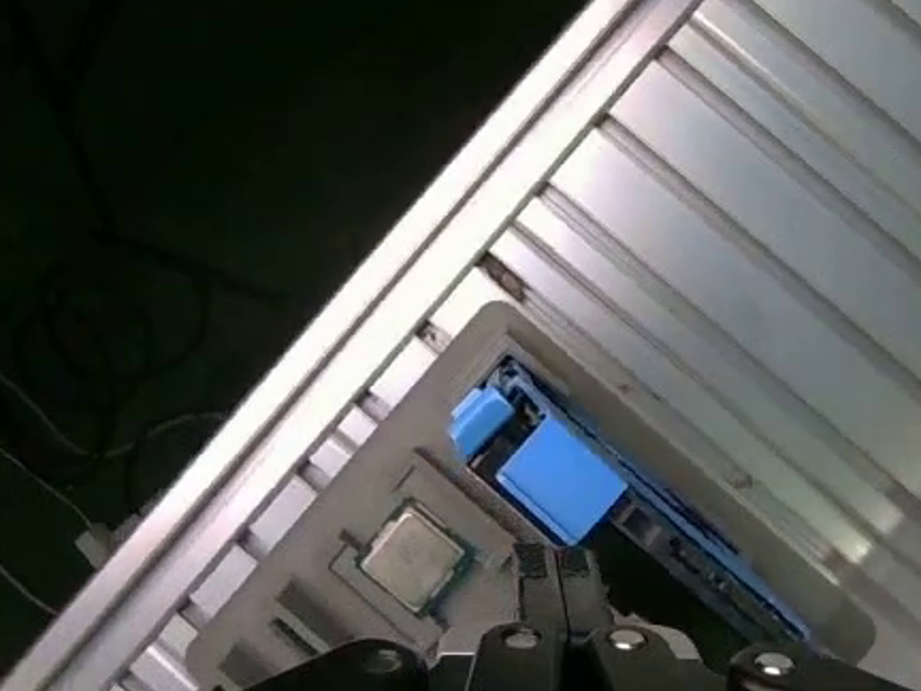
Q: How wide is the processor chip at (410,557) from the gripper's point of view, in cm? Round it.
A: My estimate is 3 centimetres.
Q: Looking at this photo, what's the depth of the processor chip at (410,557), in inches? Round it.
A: Depth: 13 inches.
